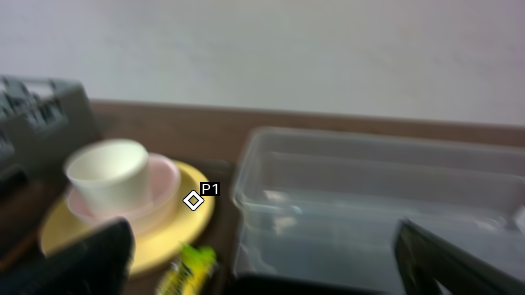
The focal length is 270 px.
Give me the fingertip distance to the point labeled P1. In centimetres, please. The gap from the gripper tips to the point labeled P1 is around 26.5 cm.
